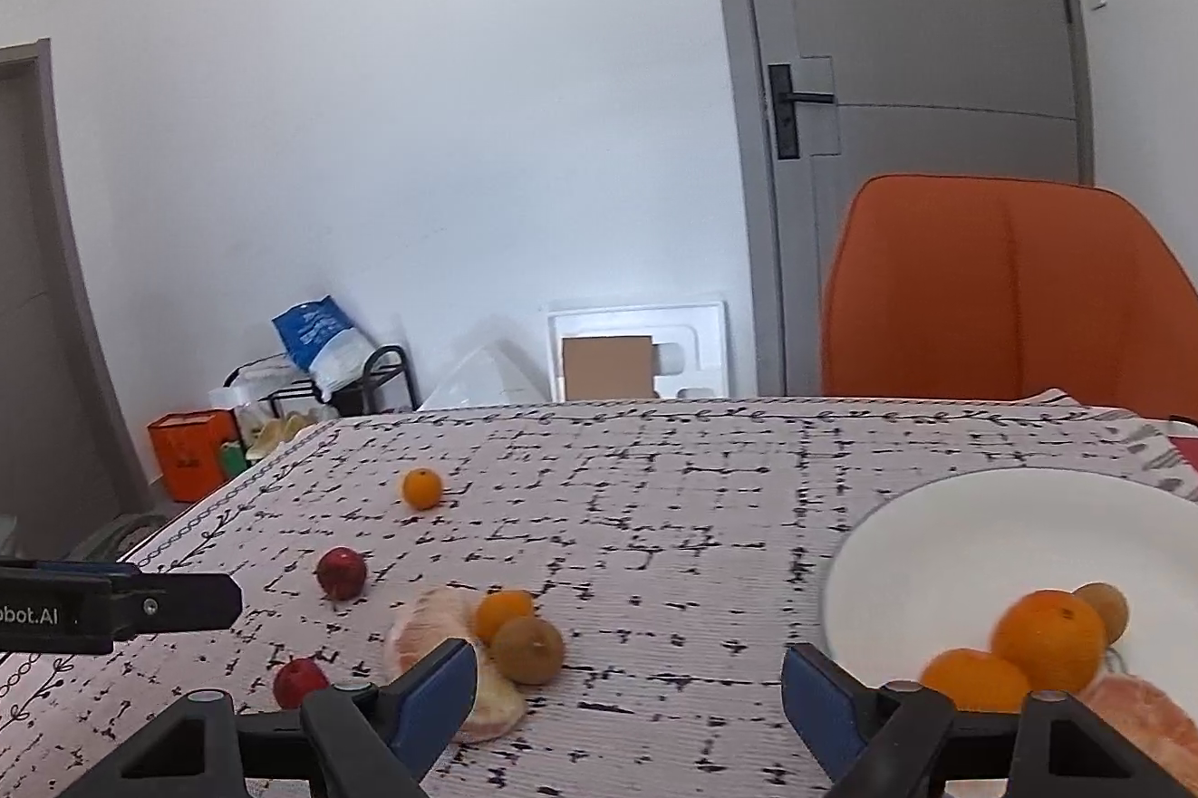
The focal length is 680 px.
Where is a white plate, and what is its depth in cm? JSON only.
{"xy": [1051, 515], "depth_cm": 25.6}
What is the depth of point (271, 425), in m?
1.982
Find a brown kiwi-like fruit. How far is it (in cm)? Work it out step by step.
Pixel: (527, 650)
Edge pixels: (496, 634), (561, 666)
Apparent span = √((561 − 496)² + (666 − 634)²) = 72 px
Actual span ≈ 2.7 cm
Depth = focal length × actual span ÷ apparent span = 680 × 2.7 ÷ 72 = 25.5 cm
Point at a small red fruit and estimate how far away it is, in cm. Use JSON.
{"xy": [291, 678], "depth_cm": 23.9}
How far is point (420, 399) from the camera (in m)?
1.987
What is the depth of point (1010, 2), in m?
1.082
